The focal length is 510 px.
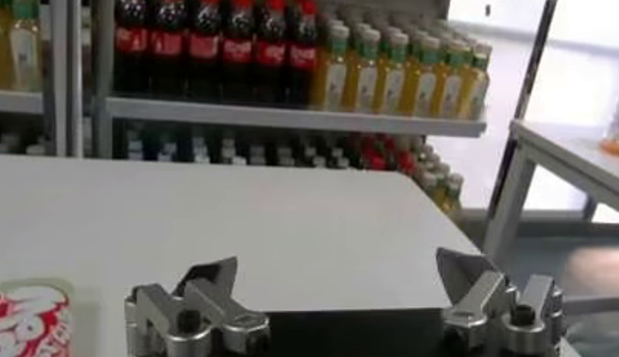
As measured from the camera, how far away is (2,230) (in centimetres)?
44.5

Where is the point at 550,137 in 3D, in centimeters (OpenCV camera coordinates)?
(48.7, -8.2, 100.4)

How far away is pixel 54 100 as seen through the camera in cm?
89.4

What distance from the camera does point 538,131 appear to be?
1.042 m

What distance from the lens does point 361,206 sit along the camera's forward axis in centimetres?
59.4

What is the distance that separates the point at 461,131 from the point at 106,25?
0.824 m

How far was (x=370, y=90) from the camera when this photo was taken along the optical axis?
1.155 m

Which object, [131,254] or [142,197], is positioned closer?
[131,254]

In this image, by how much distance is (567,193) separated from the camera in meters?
2.355

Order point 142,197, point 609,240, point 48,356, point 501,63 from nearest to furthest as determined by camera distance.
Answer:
point 48,356 → point 142,197 → point 501,63 → point 609,240

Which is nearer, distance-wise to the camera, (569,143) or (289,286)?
(289,286)

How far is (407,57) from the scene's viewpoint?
1167 millimetres

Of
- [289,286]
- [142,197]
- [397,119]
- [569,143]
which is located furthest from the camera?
[397,119]

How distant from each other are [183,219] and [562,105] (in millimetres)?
2024

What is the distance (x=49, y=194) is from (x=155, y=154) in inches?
28.35

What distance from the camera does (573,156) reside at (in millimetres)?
931

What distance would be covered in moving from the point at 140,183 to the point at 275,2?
2.083 ft

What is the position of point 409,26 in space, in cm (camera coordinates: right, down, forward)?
(24.6, -37.1, 122.5)

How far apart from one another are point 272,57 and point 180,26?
0.643ft

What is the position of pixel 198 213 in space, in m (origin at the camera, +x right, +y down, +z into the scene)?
(-0.112, 0.034, 0.524)

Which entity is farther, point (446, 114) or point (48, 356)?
point (446, 114)

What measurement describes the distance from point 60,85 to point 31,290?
2.050ft

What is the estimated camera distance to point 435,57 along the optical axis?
116.2 centimetres
